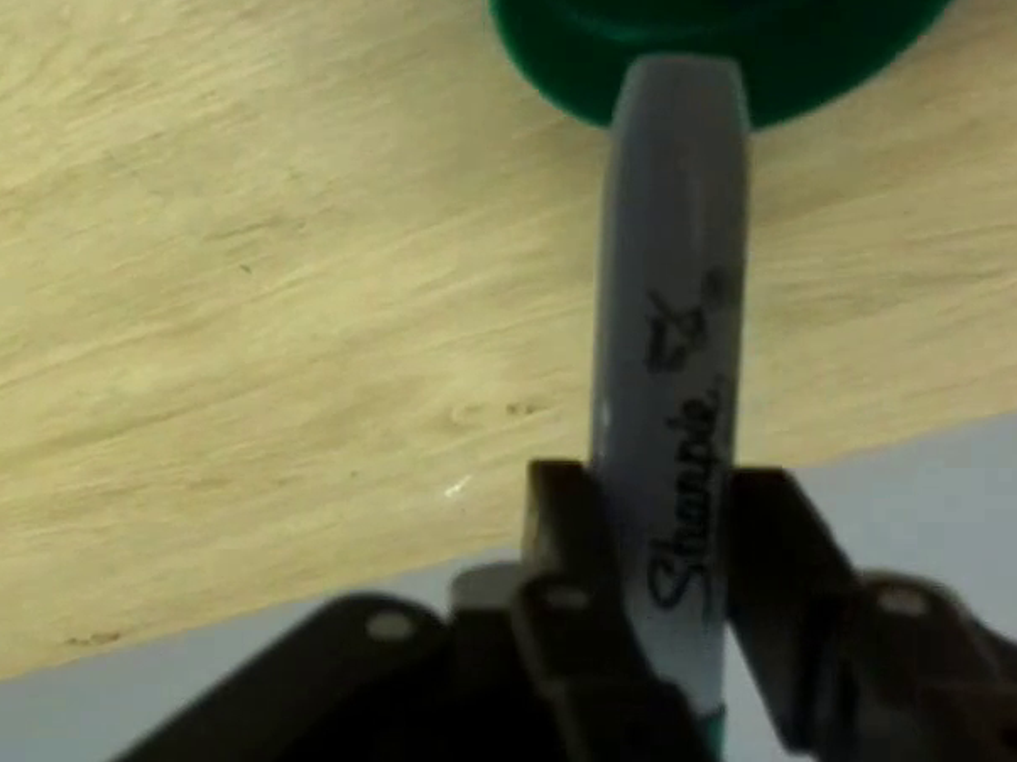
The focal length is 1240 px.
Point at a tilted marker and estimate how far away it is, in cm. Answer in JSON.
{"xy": [671, 310], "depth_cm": 15.6}
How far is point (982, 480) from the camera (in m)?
0.752
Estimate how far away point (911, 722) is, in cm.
10.3
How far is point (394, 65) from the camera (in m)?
0.316
